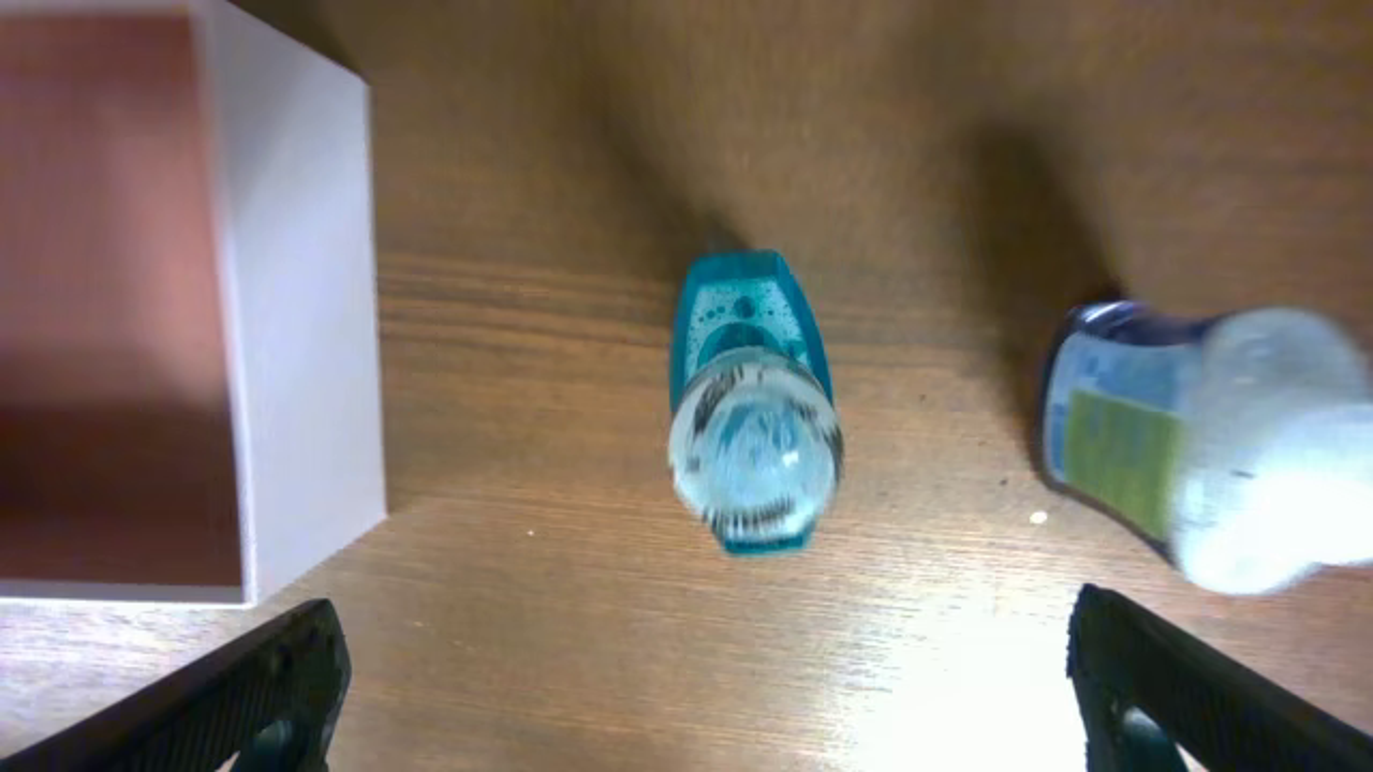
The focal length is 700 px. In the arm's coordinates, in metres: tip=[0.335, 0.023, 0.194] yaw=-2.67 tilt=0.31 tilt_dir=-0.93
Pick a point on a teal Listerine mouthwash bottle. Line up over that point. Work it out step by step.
Teal Listerine mouthwash bottle: pixel (756, 440)
Going straight down, the gripper lands at: (708, 406)
Offset right in the picture ~ 0.011 m
Offset up in the picture ~ 0.022 m (measured in the arm's xy plane; from this camera angle, the point appears below the landing spot)
Picture right, in the arm's axes = (cos(yaw), sin(yaw)) = (cos(-2.67), sin(-2.67)) = (-0.891, -0.454)
Picture up, in the arm's axes = (-sin(yaw), cos(yaw)) = (0.454, -0.891)
Move = offset right * picture right + offset up * picture up = 0.011 * (-0.891, -0.454) + 0.022 * (0.454, -0.891) = (0.000, -0.025) m
Target = tip + move = (0.335, 0.023) + (0.000, -0.025) = (0.335, -0.002) m
Length of the move = sqrt(0.000**2 + (-0.025)**2) = 0.025 m
Already lined up (within 0.02 m)? 0.025 >= 0.02, so no
